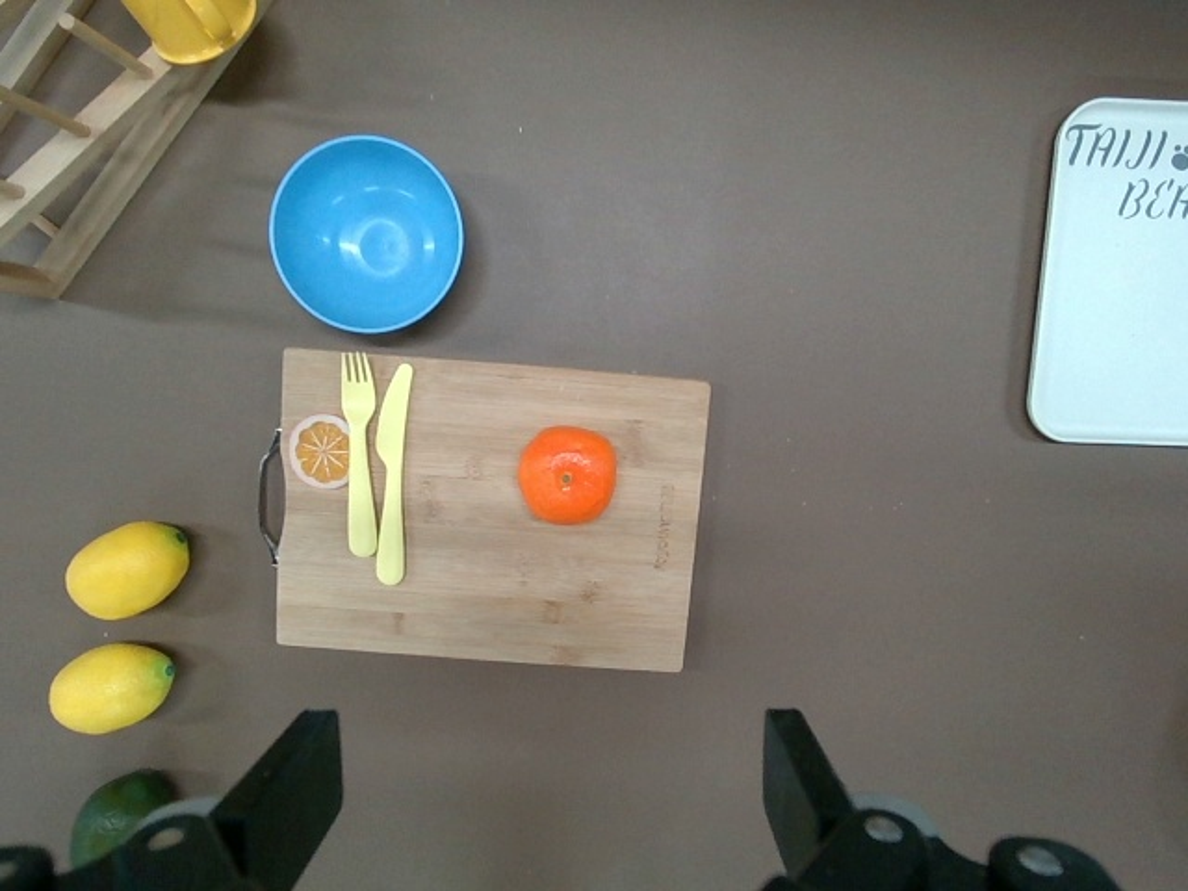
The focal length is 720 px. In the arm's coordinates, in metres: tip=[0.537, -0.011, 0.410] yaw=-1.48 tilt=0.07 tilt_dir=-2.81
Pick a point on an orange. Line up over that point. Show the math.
Orange: pixel (567, 464)
Spot straight below the gripper: (577, 464)
Offset right in the picture ≈ -0.008 m
Offset up in the picture ≈ 0.001 m
Picture right, in the arm's axes = (cos(yaw), sin(yaw)) = (cos(-1.48), sin(-1.48)) = (0.091, -0.996)
Picture up, in the arm's axes = (-sin(yaw), cos(yaw)) = (0.996, 0.091)
Move = offset right · picture right + offset up · picture up = -0.008 · (0.091, -0.996) + 0.001 · (0.996, 0.091) = (0.000, 0.008) m
New position = tip + move = (0.537, -0.011) + (0.000, 0.008) = (0.537, -0.003) m
Length of the move = √(0.000² + 0.008²) = 0.008 m
Lined up to begin with (within 0.02 m)? 0.008 < 0.02, so yes
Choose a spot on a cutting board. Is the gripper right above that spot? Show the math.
Cutting board: pixel (505, 585)
Spot straight below the gripper: (577, 464)
Offset right in the picture ≈ -0.061 m
Offset up in the picture ≈ -0.105 m
Picture right, in the arm's axes = (cos(yaw), sin(yaw)) = (cos(-1.48), sin(-1.48)) = (0.091, -0.996)
Picture up, in the arm's axes = (-sin(yaw), cos(yaw)) = (0.996, 0.091)
Move = offset right · picture right + offset up · picture up = -0.061 · (0.091, -0.996) + (-0.105) · (0.996, 0.091) = (-0.110, 0.051) m
New position = tip + move = (0.537, -0.011) + (-0.110, 0.051) = (0.427, 0.040) m
Length of the move = √((-0.110)² + 0.051²) = 0.121 m
Lined up (within 0.02 m)? 0.121 ≥ 0.02, so no
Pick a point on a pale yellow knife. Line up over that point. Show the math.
Pale yellow knife: pixel (394, 416)
Spot straight below the gripper: (577, 464)
Offset right in the picture ≈ -0.142 m
Offset up in the picture ≈ 0.032 m
Picture right, in the arm's axes = (cos(yaw), sin(yaw)) = (cos(-1.48), sin(-1.48)) = (0.091, -0.996)
Picture up, in the arm's axes = (-sin(yaw), cos(yaw)) = (0.996, 0.091)
Move = offset right · picture right + offset up · picture up = -0.142 · (0.091, -0.996) + 0.032 · (0.996, 0.091) = (0.019, 0.144) m
New position = tip + move = (0.537, -0.011) + (0.019, 0.144) = (0.556, 0.133) m
Length of the move = √(0.019² + 0.144²) = 0.145 m
Lined up to begin with (within 0.02 m)? 0.145 ≥ 0.02, so no
